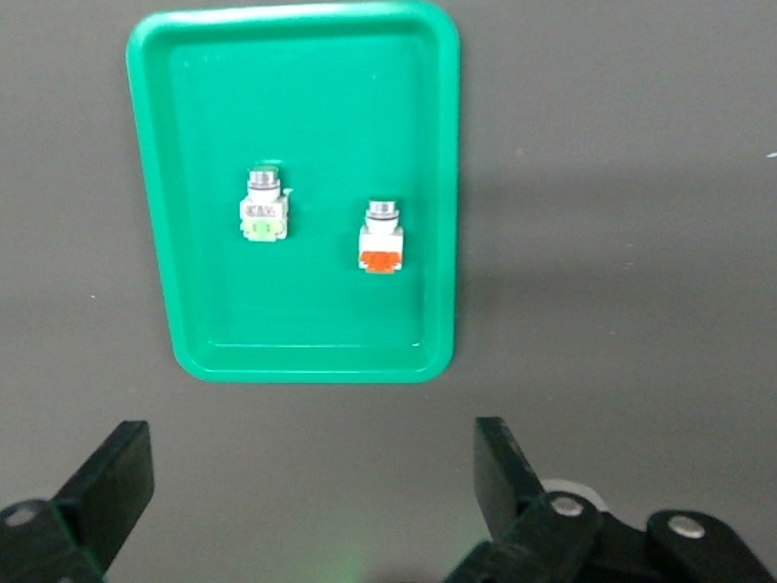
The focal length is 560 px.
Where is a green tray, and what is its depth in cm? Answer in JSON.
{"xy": [334, 93], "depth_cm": 46.4}
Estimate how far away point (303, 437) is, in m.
0.583
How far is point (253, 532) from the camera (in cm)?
63.3
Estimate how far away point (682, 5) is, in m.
0.424
